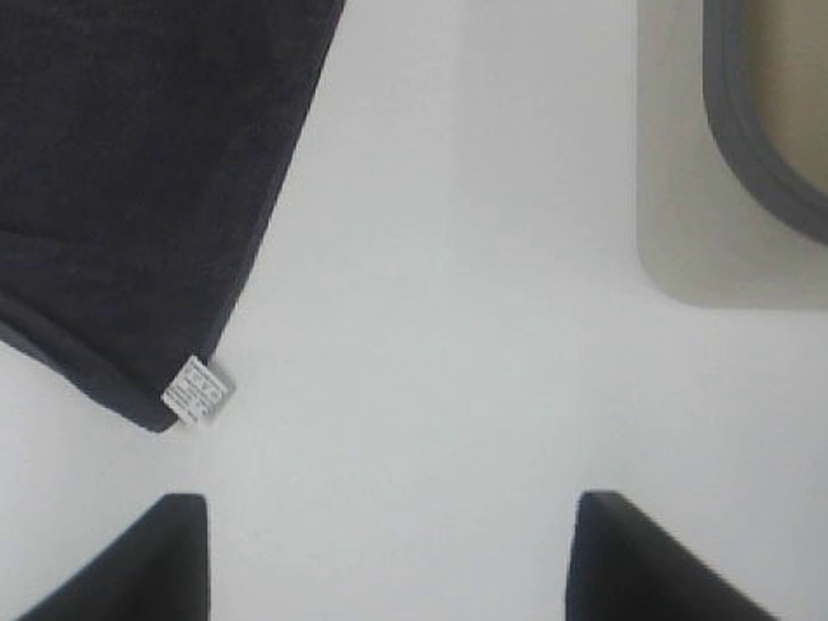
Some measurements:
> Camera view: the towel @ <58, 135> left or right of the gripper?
Left.
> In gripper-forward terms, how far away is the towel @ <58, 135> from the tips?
0.358 m.
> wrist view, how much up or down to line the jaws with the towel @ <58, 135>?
Up: 0.005 m.
